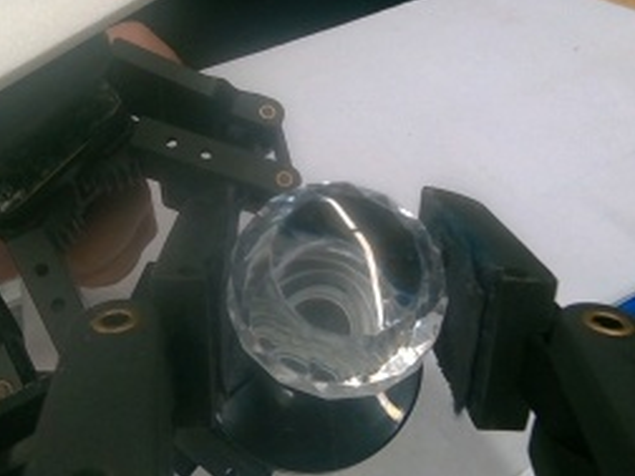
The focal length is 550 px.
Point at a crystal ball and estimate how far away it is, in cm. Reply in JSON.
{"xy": [333, 300], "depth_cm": 8.6}
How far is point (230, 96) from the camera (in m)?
0.159
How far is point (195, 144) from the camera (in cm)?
15.2
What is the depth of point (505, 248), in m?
0.082
